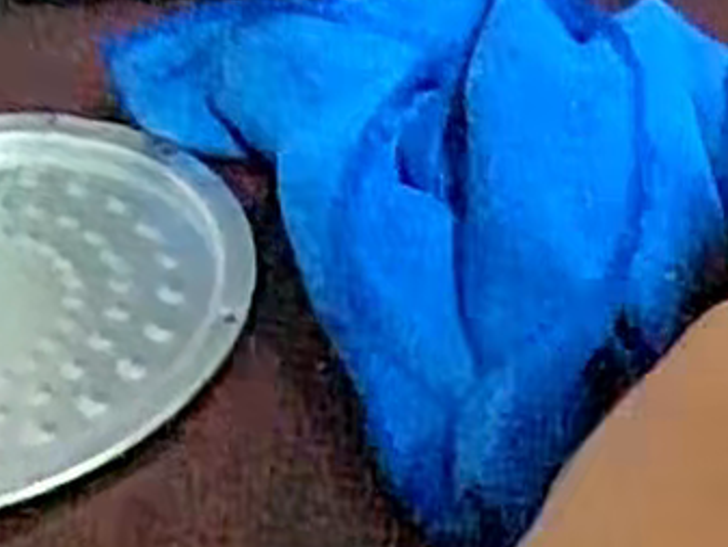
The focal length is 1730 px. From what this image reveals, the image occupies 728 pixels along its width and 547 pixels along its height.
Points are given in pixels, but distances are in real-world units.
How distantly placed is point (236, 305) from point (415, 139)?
0.256 ft

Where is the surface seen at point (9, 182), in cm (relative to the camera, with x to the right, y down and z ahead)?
(-12.0, -3.1, 61.1)

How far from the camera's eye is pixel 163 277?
0.560m

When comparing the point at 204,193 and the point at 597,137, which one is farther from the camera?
the point at 204,193

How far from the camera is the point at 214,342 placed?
0.530 metres

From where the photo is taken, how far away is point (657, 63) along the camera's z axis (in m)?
0.541

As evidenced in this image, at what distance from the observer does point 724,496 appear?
296 mm

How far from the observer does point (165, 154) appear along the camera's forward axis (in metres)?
0.606

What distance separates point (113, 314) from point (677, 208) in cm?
18.1

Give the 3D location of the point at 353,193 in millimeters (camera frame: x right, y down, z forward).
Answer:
(-3, -23, 508)

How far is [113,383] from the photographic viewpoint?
1.719 ft

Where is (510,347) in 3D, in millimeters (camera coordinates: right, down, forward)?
(39, 19, 456)

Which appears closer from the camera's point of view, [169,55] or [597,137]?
[597,137]

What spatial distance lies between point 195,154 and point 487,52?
0.121m

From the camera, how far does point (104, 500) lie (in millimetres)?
484

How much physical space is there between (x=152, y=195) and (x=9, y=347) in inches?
3.13

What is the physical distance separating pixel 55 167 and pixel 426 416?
219 mm

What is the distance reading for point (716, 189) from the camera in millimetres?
493

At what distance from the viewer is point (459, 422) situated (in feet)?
1.451

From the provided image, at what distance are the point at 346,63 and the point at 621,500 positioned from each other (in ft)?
0.968
